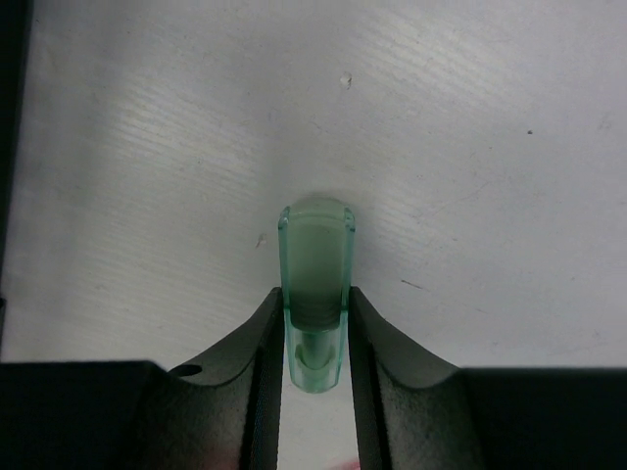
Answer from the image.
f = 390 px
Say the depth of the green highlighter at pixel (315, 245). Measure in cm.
Depth: 13.3 centimeters.
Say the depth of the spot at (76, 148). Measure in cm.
Depth: 13.2 centimeters.
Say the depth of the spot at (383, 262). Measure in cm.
Depth: 15.2 centimeters.
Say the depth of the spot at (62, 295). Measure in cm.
Depth: 15.9 centimeters.
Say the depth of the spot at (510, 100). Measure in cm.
Depth: 12.5 centimeters.
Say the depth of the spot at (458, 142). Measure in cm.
Depth: 13.1 centimeters.
